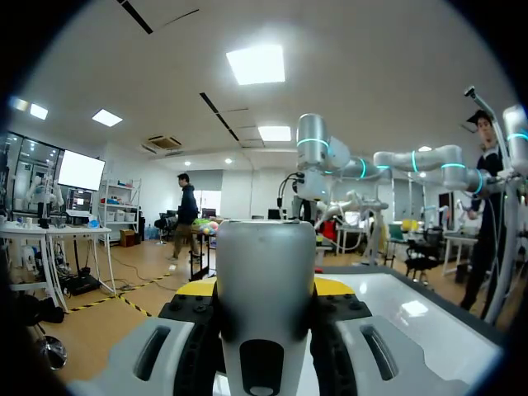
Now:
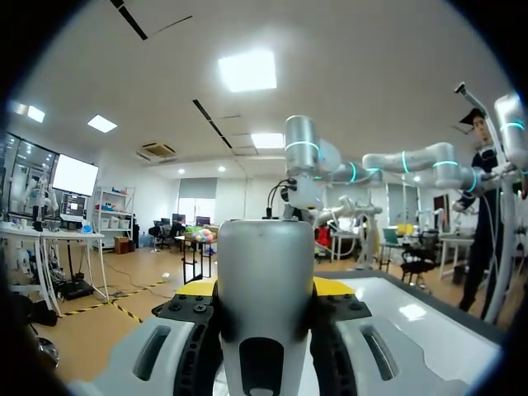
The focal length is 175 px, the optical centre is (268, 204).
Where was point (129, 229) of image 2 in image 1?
[135, 222]
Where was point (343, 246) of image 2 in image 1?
[349, 240]
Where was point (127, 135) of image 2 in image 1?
[133, 129]
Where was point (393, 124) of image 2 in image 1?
[400, 120]
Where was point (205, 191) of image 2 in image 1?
[211, 183]
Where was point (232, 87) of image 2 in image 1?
[240, 79]
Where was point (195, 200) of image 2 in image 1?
[201, 191]
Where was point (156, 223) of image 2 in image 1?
[162, 215]
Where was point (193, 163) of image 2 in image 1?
[199, 156]
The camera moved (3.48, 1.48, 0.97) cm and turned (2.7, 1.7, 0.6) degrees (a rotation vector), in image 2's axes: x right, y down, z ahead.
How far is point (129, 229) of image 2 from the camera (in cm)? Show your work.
In image 1: (135, 222)
Lens distortion: too large to triangulate
Depth ≈ 351.7 cm
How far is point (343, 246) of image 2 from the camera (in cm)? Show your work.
In image 1: (349, 240)
Lens distortion: too large to triangulate
Depth ≈ 448.7 cm
